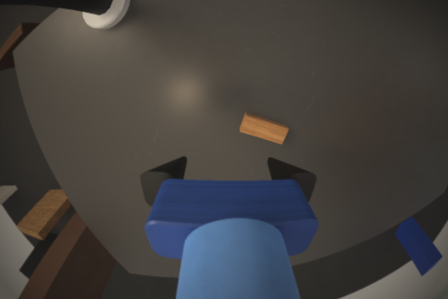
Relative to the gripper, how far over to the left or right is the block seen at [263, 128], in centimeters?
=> 6.2 cm right
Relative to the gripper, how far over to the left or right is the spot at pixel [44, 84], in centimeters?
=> 39.0 cm left
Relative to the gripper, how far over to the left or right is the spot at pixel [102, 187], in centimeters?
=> 28.2 cm left
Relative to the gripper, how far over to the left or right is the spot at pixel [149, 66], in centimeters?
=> 12.0 cm left
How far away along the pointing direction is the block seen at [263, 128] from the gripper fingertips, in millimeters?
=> 112 mm
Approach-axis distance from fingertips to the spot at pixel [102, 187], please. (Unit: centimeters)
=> 13.8 cm
